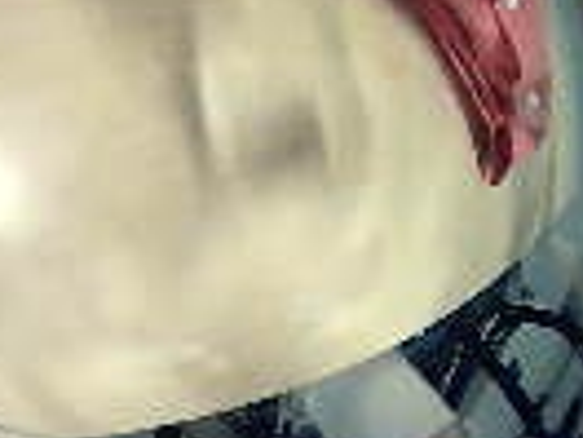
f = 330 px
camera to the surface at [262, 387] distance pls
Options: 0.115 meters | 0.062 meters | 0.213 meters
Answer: 0.213 meters
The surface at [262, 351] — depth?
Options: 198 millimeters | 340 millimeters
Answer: 198 millimeters
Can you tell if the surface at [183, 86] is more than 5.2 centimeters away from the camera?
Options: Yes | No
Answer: Yes
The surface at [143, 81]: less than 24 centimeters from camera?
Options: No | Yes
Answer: Yes
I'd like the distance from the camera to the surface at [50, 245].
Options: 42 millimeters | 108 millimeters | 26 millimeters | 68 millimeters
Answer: 108 millimeters
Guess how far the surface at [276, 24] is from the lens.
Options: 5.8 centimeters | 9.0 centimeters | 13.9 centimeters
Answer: 13.9 centimeters
